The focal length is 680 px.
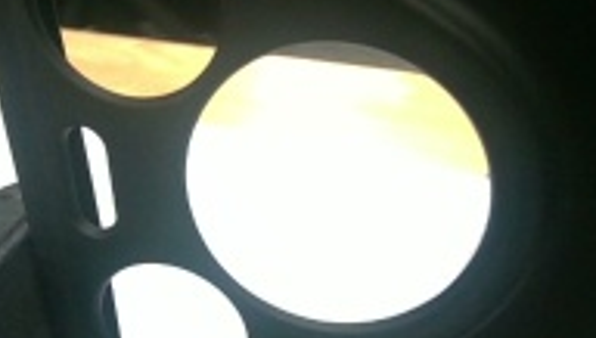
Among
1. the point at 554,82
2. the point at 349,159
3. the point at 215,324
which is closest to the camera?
the point at 554,82

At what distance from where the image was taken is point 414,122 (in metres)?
0.42

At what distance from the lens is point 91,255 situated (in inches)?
3.19

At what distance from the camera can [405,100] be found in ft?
1.45

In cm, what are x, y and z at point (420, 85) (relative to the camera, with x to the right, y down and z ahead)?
(8.1, -5.5, 45.2)

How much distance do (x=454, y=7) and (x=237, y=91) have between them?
0.43 m

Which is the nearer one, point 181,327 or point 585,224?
point 585,224

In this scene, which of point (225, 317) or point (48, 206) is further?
point (225, 317)

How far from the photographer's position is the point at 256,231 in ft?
1.18

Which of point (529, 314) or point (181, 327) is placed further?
point (181, 327)

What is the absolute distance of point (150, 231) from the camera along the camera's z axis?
79mm

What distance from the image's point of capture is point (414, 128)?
0.42 metres

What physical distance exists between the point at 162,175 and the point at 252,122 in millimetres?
386

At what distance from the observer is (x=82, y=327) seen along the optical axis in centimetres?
8.5

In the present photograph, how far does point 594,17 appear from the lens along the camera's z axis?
66 millimetres

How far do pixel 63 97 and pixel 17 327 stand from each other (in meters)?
0.03

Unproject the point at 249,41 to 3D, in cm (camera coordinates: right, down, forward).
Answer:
(-0.5, -1.3, 7.1)

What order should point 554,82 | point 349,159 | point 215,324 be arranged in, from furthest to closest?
point 349,159
point 215,324
point 554,82

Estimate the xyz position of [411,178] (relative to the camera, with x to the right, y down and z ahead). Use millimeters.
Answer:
(62, 6, 368)

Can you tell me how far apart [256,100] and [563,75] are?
0.42 meters

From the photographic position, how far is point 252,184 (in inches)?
15.28

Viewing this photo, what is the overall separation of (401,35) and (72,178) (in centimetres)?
4.0
